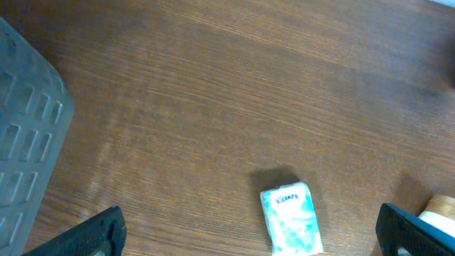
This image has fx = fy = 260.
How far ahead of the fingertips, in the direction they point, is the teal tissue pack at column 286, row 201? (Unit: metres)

about 0.145m

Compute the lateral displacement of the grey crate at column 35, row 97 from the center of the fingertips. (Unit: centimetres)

18.2cm to the left

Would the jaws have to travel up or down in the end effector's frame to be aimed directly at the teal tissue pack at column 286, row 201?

down

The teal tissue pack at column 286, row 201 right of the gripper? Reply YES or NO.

YES

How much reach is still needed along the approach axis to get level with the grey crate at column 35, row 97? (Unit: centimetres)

about 13.1cm

